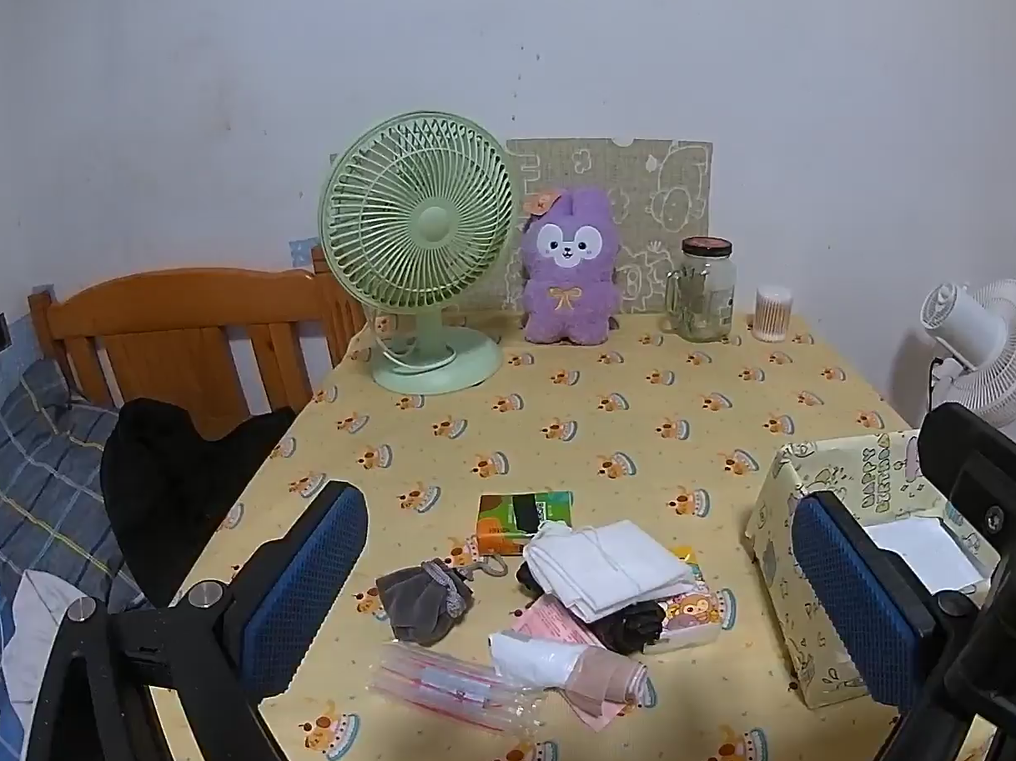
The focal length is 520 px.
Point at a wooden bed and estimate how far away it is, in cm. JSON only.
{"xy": [188, 332], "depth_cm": 77.3}
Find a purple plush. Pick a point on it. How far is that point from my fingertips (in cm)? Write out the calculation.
Where the fingertips would meet: at (576, 474), depth ≈ 13.1 cm
Purple plush: at (570, 274), depth ≈ 70.1 cm
Ahead = object depth - fingertip depth = 70.1 - 13.1 = 57.0 cm
Right of the fingertips ≈ -1.0 cm
Down from the fingertips ≈ -12.4 cm
Straight-line distance = √(ahead² + right² + down²) = √(57.0² + (-1.0)² + (-12.4)²) = 58.3 cm
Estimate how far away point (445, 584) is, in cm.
29.7
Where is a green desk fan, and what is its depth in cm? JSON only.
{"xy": [426, 249], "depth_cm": 49.6}
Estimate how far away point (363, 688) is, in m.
0.248
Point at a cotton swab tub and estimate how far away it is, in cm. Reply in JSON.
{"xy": [772, 314], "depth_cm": 72.1}
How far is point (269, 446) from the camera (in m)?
0.813
